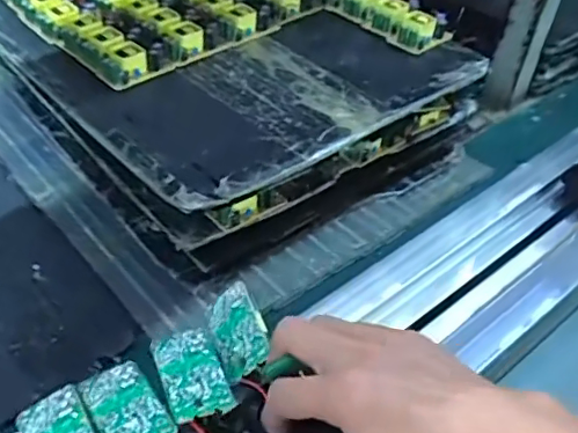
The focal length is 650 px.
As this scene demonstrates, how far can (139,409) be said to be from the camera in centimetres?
37.7

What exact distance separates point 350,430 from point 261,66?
38.0cm

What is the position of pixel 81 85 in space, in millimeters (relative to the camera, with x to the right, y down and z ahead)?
(-185, -118, 568)

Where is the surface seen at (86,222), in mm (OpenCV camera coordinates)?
(-195, 6, 611)

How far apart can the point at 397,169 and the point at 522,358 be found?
0.211 metres

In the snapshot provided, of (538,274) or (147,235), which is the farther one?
(147,235)

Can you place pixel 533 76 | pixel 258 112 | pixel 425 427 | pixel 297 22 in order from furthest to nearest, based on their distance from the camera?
1. pixel 533 76
2. pixel 297 22
3. pixel 258 112
4. pixel 425 427

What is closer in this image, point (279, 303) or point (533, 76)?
point (279, 303)

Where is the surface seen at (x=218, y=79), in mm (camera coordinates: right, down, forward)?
(-65, -126, 592)

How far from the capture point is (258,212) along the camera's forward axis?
534mm

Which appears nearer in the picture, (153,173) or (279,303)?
(153,173)

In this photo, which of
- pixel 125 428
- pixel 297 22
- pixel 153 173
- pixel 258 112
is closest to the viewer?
pixel 125 428

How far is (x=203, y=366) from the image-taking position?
0.403m

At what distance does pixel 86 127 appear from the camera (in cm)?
51.9

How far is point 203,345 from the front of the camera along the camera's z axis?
41.6 cm

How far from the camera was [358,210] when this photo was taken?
0.639 m

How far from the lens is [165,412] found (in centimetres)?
37.6

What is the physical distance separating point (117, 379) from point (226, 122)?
0.235 metres

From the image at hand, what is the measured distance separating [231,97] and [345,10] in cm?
21.4

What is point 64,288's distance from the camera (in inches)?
21.41

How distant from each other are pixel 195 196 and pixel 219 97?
0.457 ft

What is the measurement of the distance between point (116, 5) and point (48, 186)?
199mm

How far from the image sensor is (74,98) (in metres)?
0.544
